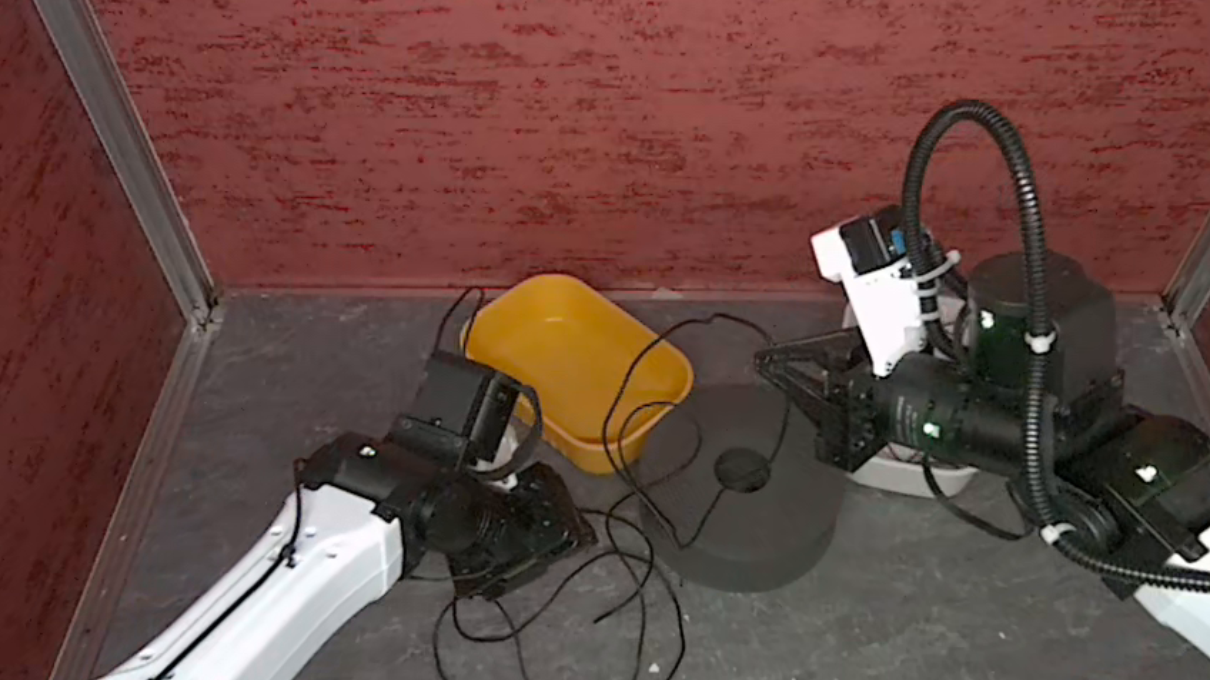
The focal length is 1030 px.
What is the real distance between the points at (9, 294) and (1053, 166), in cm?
104.1
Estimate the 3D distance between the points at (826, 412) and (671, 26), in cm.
50.4
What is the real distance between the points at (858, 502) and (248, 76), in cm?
75.4
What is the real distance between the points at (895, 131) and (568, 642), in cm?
61.3
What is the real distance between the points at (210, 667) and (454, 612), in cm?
50.5
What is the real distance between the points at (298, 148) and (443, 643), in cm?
55.6
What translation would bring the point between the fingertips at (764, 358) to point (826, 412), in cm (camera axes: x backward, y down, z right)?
4.5, 3.5, 3.4
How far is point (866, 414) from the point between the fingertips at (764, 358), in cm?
10.3
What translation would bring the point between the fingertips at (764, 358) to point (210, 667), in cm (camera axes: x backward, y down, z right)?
21.5, 15.0, -28.0
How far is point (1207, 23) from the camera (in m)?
0.99
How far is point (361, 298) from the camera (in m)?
1.24
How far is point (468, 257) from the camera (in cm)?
124.2
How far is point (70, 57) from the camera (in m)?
1.00
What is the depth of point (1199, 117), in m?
1.07
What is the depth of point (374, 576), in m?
0.57
